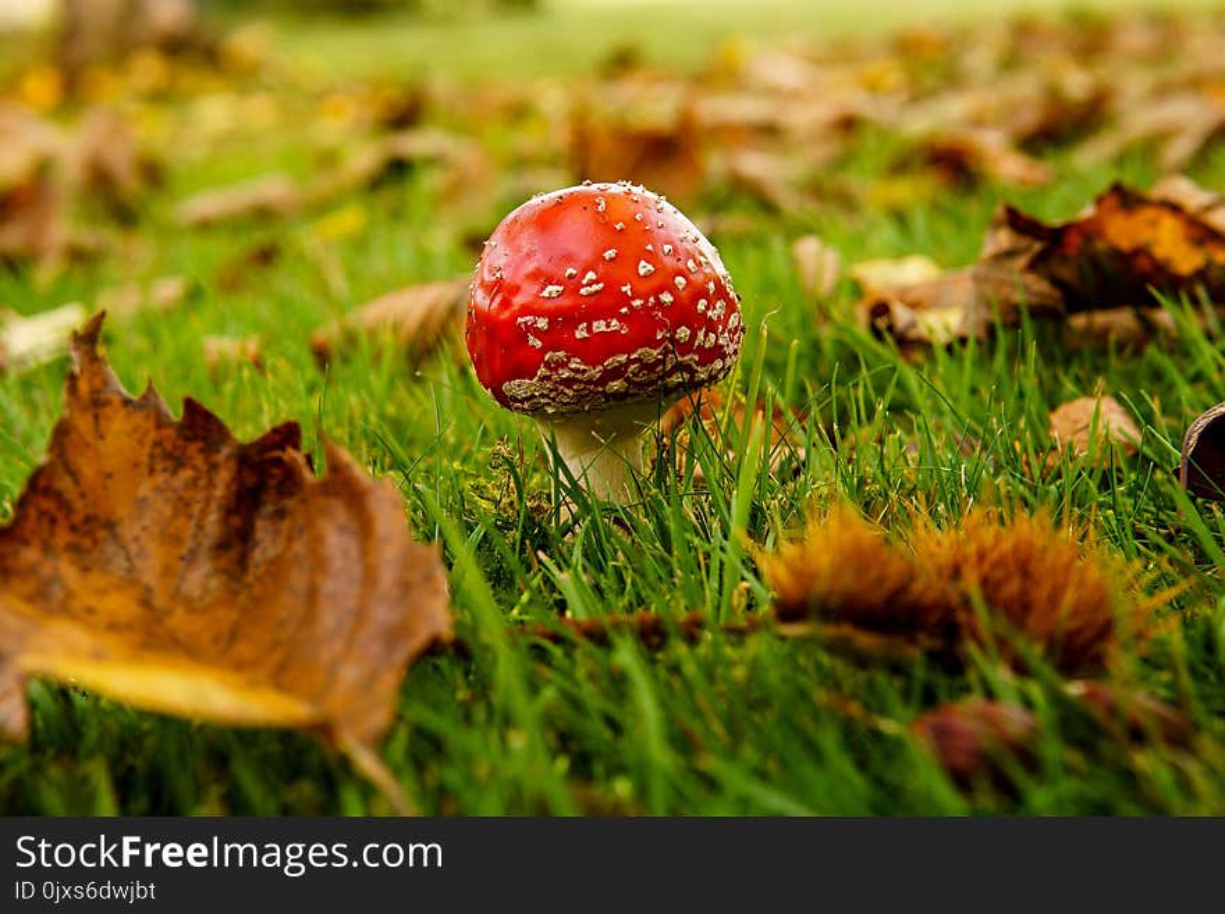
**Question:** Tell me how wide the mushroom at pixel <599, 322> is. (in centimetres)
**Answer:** 6.6 cm

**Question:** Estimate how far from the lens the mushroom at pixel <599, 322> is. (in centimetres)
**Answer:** 42.7 cm

